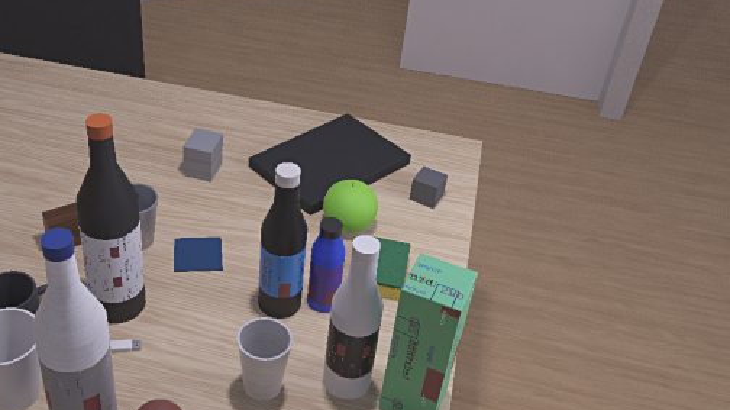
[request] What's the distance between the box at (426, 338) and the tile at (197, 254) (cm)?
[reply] Around 41.5 cm.
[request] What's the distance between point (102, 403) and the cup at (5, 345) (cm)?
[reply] Around 17.7 cm.
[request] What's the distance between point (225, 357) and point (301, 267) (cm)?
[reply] Around 15.2 cm.
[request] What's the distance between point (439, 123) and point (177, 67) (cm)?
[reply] Around 91.0 cm.
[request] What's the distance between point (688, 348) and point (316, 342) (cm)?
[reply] Around 124.4 cm.
